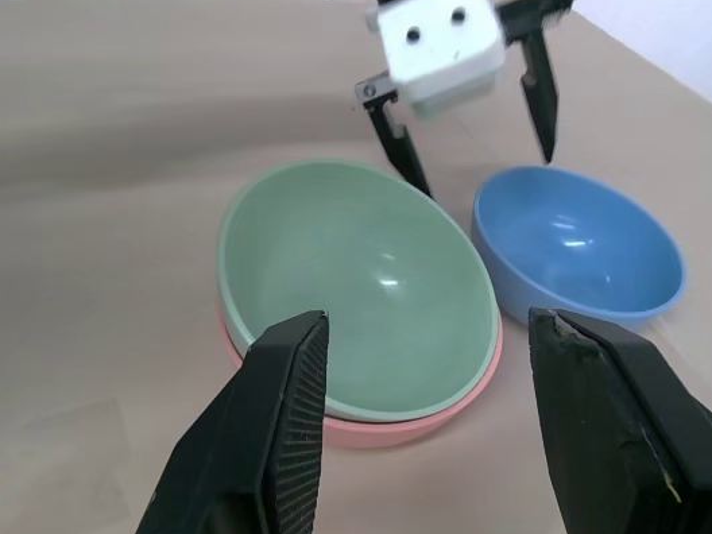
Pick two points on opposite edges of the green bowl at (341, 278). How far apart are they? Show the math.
True span ≈ 12.8 cm
Endpoints: (234, 202), (479, 378)
Span in the image = √((479 - 234)² + (378 - 202)²) = 302 px
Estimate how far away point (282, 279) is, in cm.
26.7
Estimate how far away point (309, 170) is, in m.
0.262
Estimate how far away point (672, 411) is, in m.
0.063
